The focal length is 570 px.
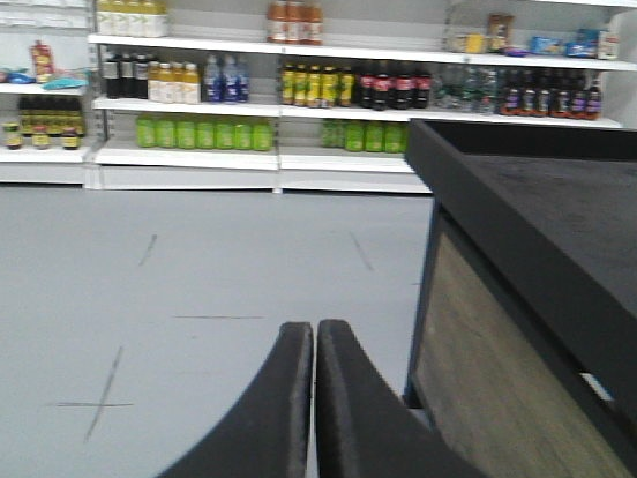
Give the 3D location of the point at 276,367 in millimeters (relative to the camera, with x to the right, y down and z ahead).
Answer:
(-7, 21, 96)

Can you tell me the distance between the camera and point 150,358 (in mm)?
1644

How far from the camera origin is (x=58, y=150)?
9.315 feet

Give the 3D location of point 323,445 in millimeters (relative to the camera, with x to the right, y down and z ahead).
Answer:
(1, 36, 102)

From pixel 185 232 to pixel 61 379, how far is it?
38.94 inches

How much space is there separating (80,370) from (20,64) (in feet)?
6.784

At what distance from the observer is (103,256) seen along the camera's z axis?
2.192 metres

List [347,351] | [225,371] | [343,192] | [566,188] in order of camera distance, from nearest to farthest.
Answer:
[347,351] → [566,188] → [225,371] → [343,192]

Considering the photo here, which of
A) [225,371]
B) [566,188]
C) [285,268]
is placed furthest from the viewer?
[285,268]

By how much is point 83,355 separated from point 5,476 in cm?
43.2

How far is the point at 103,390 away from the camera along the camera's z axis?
1510 millimetres

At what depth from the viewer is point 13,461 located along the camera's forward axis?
4.205 ft

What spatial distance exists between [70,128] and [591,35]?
108.61 inches

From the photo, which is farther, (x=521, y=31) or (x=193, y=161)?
(x=521, y=31)

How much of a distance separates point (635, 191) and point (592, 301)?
64.2 cm

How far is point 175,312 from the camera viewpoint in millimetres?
1870

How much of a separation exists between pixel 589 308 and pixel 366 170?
2346 millimetres

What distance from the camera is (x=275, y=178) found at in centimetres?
291.5

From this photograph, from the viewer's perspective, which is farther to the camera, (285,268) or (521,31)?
(521,31)

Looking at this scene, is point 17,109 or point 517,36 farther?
point 517,36

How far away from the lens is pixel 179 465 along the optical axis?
0.067m

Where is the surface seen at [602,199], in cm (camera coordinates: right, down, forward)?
(53.9, -7.6, 109.8)

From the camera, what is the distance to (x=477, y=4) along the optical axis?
3040mm
